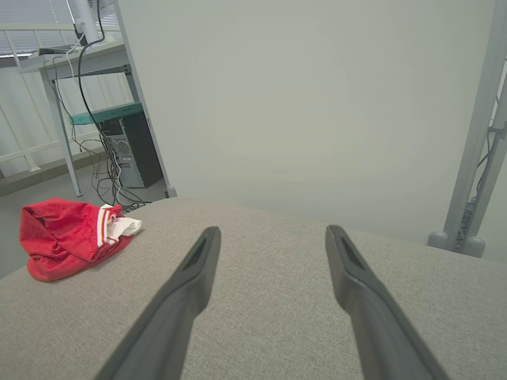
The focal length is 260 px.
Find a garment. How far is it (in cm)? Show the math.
Position in the image: (71, 237)
Edge pixels: (64, 199), (84, 269)
Size in the image = sqrt((84 - 64)**2 + (269 - 199)**2) = 73 px
Real size ~ 11.6 cm
Distance = focal length * real size / size in the image = 260 * 11.6 / 73 = 41.3 cm
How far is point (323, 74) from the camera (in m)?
0.610
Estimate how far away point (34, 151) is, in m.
2.267
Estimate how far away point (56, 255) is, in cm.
38.9
